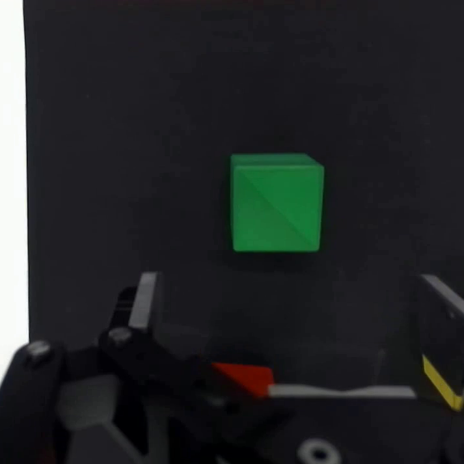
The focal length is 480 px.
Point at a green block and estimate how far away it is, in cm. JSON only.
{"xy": [274, 179], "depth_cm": 25.5}
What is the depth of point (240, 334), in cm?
35.3
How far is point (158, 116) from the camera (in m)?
0.305
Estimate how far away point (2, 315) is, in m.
0.359
